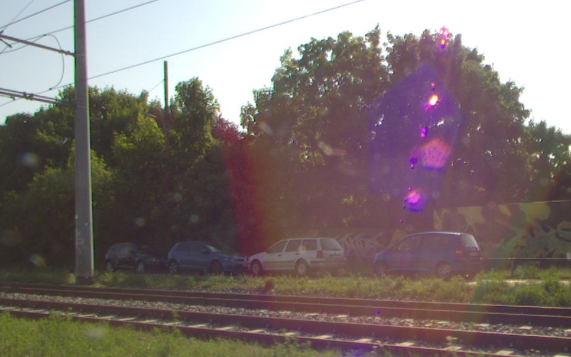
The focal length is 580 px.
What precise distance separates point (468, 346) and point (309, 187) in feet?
75.3

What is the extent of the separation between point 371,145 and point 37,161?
2281cm

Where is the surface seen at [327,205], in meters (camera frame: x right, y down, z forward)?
(2.29, 1.35, 31.02)

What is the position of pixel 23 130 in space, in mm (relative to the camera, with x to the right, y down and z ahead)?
(-17625, -2941, 44324)

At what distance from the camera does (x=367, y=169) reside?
3564 centimetres

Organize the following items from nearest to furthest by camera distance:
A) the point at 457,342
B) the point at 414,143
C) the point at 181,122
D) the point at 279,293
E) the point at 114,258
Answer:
the point at 457,342, the point at 279,293, the point at 114,258, the point at 181,122, the point at 414,143

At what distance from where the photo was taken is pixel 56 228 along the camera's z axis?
37173mm

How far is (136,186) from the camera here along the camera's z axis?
32.6 meters

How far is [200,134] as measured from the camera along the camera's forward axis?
31.8 metres

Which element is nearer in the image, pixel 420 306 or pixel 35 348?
pixel 35 348

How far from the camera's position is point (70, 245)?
37579 mm

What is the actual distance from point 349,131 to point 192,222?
9735 mm

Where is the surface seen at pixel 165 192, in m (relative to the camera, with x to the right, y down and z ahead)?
(-6.04, 0.78, 31.53)

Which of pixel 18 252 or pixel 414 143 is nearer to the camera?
pixel 414 143

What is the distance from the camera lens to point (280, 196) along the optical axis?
98.1 feet

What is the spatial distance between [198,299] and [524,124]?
31373mm

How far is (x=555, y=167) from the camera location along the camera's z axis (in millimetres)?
45324

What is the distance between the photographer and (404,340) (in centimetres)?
725

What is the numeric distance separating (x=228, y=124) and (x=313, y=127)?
240 inches

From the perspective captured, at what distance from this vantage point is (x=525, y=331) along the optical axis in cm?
716

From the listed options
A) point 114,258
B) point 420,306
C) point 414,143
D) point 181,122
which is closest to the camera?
point 420,306

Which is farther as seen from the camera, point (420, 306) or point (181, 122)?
point (181, 122)

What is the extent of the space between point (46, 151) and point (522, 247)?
31.9m
